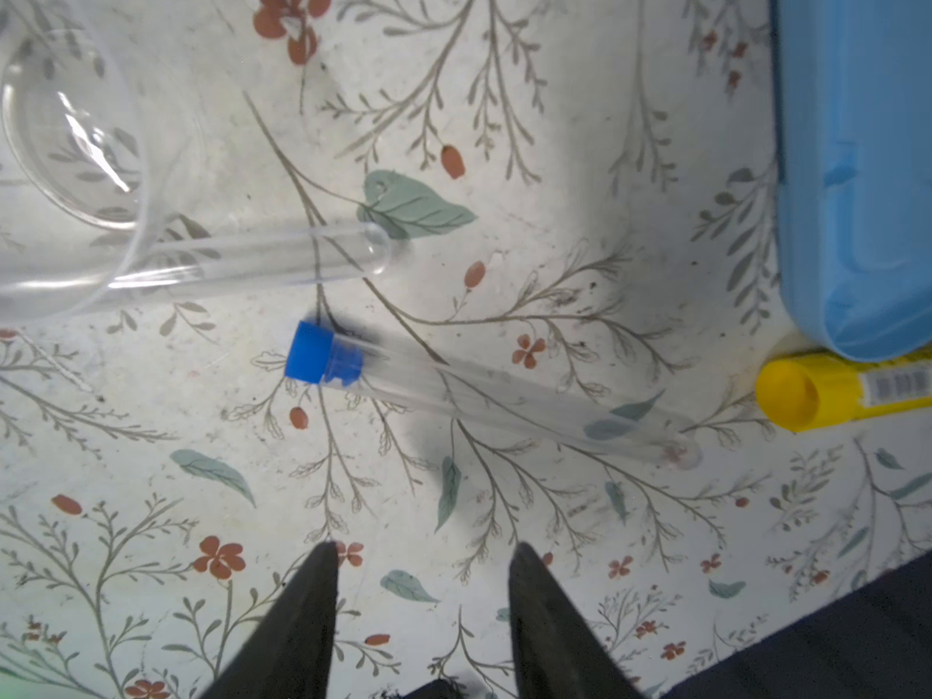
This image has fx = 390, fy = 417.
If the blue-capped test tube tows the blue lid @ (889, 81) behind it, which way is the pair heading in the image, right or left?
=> Left.
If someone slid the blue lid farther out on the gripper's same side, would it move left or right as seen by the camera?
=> Right.
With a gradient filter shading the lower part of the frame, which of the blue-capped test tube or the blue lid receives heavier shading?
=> The blue-capped test tube.
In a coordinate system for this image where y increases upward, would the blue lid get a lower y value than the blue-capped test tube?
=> No.
